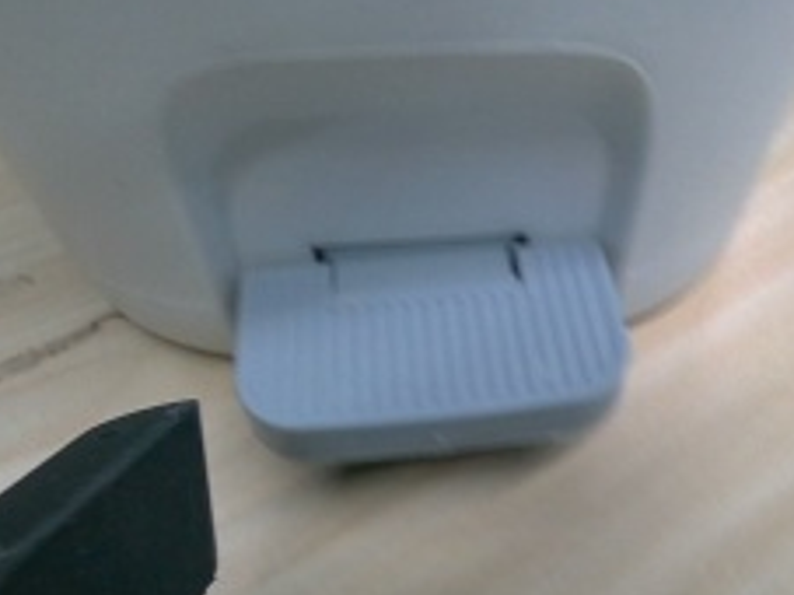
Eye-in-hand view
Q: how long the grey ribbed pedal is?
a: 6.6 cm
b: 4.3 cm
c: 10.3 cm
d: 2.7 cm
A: a
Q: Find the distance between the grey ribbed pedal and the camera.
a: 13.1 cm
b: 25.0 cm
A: a
